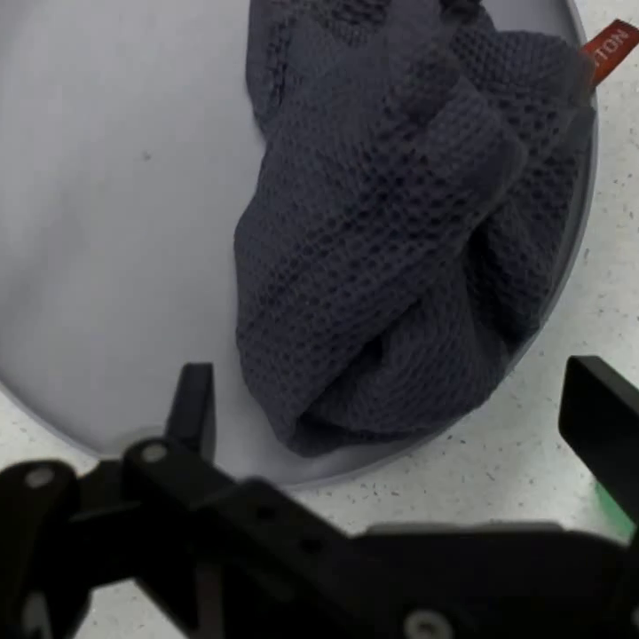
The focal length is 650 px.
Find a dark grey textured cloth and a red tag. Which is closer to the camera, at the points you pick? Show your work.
Dark grey textured cloth: pixel (424, 114), depth ~ 16.8 cm
Red tag: pixel (613, 43), depth ~ 22.7 cm
Comparison: 16.8 < 22.7
Answer: dark grey textured cloth
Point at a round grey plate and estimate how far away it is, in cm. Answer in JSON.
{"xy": [81, 147], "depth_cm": 25.3}
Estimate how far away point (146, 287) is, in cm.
26.9
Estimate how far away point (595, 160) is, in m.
0.255
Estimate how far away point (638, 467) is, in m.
0.127
